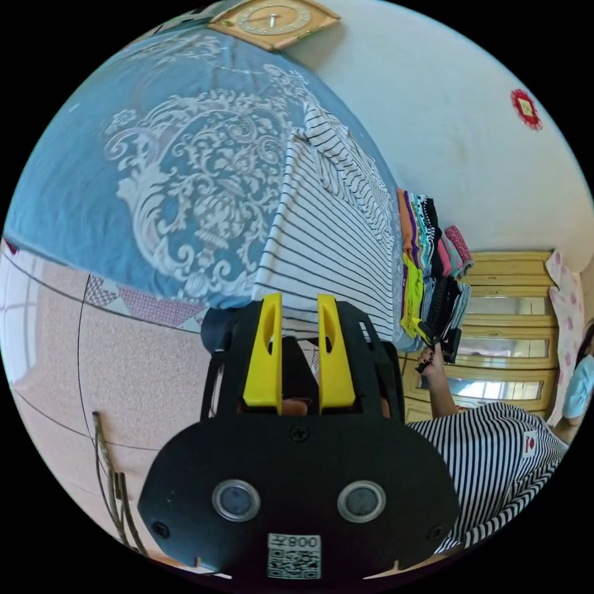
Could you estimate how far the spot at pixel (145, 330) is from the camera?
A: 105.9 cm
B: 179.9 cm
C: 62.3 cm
C
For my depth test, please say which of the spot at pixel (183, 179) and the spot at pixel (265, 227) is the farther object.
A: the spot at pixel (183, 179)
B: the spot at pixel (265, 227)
B
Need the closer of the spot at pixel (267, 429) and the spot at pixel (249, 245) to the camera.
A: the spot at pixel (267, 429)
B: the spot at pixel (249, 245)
A
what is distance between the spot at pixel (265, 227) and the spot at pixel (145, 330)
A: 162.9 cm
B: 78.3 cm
B
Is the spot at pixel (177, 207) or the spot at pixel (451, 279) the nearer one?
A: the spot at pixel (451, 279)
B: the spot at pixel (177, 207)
B
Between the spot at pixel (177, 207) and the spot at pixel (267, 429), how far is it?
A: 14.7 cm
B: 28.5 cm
B
